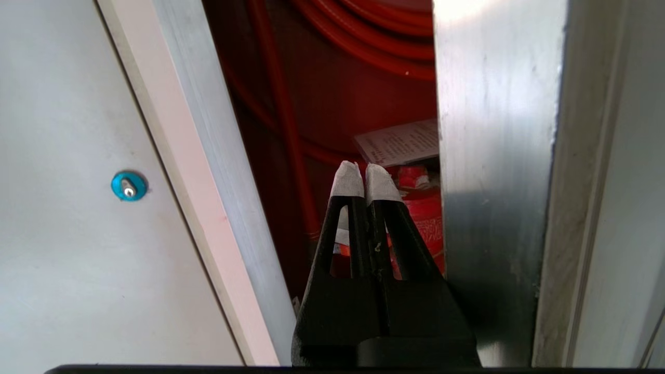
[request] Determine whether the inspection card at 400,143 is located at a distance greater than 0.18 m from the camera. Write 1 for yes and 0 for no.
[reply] 1
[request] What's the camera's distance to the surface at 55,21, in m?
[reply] 0.436 m.
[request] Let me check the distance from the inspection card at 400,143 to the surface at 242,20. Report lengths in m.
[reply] 0.243 m.
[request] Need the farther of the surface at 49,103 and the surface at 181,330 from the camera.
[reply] The surface at 181,330.
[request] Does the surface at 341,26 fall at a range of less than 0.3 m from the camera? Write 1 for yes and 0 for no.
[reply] 0
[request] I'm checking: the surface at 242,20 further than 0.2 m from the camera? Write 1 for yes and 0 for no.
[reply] 1
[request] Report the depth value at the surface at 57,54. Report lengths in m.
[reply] 0.450 m.
